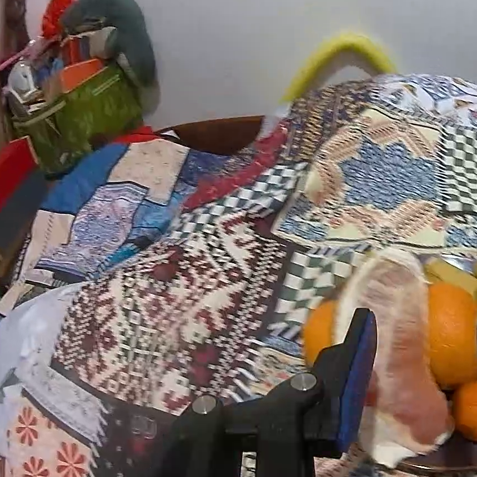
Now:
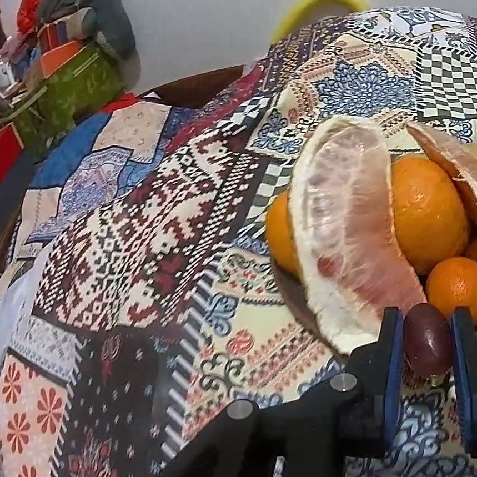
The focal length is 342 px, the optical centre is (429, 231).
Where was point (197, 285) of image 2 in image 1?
[234, 383]
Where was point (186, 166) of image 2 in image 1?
[213, 248]
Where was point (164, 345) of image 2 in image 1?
hidden
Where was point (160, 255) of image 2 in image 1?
[192, 345]
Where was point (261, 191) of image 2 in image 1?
[288, 283]
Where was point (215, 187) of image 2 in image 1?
[244, 277]
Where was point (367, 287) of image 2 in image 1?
[404, 414]
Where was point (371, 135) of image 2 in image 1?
[410, 272]
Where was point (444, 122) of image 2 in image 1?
[467, 218]
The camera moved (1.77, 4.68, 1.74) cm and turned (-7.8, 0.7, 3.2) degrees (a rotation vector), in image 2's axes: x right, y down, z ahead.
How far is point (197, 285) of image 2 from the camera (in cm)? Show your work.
Same point in image 1: (234, 383)
Lens distortion: too large to triangulate
Depth ≈ 16.9 cm
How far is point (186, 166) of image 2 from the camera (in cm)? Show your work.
Same point in image 1: (213, 248)
Lens distortion: too large to triangulate
Depth ≈ 23.9 cm
